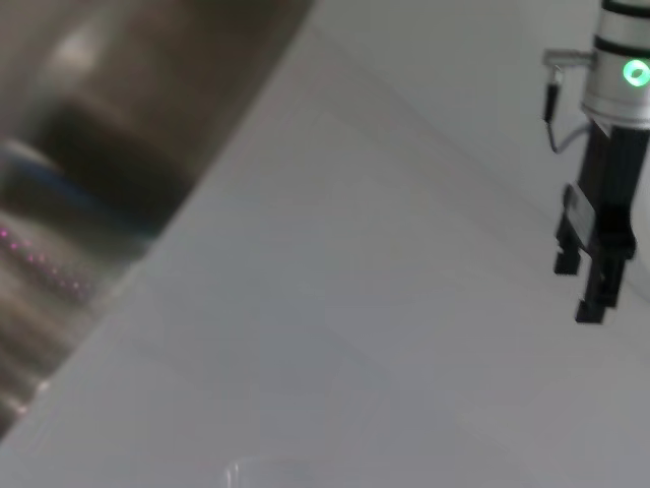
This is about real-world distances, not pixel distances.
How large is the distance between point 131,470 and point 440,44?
382 mm

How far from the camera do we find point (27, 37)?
42.4cm

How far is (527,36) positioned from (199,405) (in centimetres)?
36.2

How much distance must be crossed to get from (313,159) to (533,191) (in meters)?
0.194

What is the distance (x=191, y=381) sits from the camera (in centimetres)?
43.6

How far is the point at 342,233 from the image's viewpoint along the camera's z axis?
0.492 metres

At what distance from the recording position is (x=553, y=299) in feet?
1.737

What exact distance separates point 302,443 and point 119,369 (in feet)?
0.454

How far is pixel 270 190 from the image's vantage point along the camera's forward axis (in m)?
0.485

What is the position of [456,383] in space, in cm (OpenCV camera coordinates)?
(9.6, 10.7, 47.5)

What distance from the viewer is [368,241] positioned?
1.625ft

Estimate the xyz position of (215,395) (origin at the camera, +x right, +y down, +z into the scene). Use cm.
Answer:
(-8.2, 10.7, 43.8)

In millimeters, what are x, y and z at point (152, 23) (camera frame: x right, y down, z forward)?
(-132, -163, 456)

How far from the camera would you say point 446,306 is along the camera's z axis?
0.496 m

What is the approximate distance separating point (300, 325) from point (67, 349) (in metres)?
0.160

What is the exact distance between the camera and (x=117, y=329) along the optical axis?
1.406ft

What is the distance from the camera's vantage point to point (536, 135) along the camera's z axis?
1.672 feet

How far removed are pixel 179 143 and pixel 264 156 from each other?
0.066 metres
